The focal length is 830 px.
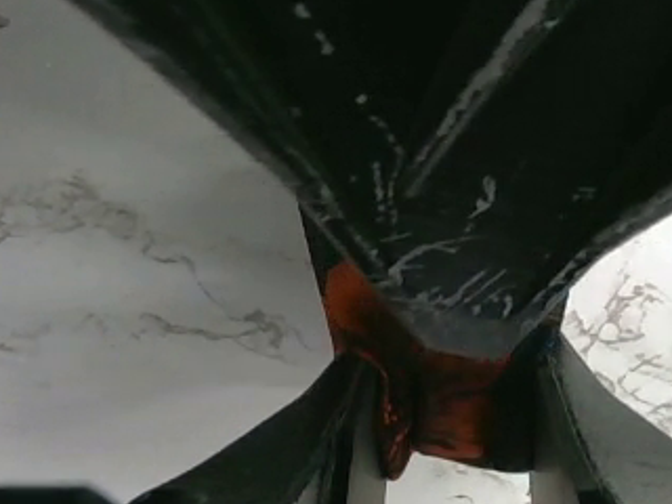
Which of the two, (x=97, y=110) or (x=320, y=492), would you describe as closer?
(x=320, y=492)

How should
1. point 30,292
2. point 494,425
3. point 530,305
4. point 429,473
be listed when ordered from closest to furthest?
point 530,305 < point 494,425 < point 30,292 < point 429,473

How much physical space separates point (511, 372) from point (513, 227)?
3.9 cm

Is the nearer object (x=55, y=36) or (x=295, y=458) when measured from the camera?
(x=295, y=458)

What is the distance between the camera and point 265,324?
155mm

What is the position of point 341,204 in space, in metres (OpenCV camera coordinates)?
(0.001, -0.005, 0.087)

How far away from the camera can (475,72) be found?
0.230 ft

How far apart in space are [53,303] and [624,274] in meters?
0.10

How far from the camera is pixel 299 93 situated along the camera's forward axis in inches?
3.05

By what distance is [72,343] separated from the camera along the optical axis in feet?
0.50

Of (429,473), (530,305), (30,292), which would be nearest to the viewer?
(530,305)

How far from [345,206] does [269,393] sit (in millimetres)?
81

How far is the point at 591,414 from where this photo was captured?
96mm

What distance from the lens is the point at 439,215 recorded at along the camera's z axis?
87mm

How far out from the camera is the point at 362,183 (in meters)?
0.09

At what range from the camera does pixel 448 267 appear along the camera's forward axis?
0.09 metres

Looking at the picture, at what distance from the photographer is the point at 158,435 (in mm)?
163

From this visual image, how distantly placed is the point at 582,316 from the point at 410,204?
0.09 m

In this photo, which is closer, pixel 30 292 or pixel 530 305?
pixel 530 305

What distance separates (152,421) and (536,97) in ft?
0.37

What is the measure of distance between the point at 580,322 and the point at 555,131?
0.09 metres

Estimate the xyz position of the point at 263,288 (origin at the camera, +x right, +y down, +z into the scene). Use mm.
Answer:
(-12, 7, 152)

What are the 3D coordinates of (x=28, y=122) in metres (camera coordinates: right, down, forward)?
(-0.047, -0.020, 0.136)
